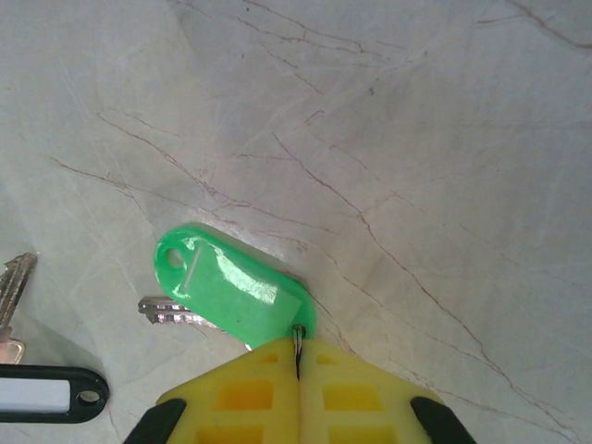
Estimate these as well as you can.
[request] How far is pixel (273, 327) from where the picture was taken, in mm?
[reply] 95 millimeters, roughly.
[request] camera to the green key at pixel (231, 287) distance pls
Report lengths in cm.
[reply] I'd estimate 9.7 centimeters.
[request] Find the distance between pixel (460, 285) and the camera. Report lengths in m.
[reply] That's 0.084 meters.
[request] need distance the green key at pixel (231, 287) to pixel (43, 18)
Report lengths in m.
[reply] Approximately 0.087 meters.
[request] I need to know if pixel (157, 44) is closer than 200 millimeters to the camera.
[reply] yes
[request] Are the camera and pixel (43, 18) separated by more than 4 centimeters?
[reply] yes
